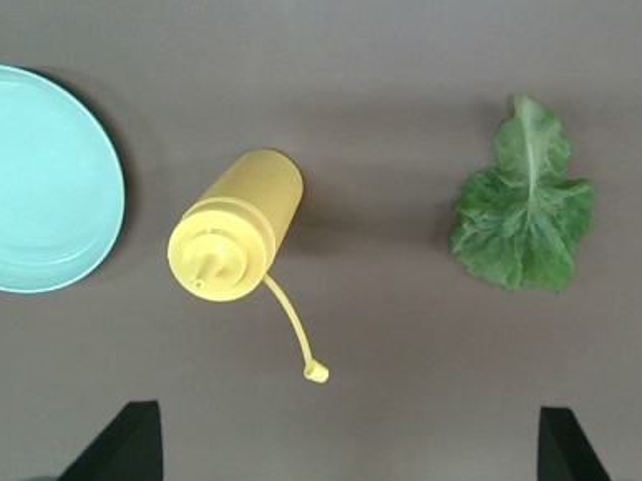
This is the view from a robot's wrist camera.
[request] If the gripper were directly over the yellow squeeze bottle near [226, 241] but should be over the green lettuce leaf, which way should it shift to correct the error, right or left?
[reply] Right.
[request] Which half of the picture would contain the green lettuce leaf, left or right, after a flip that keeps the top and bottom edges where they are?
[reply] Left.
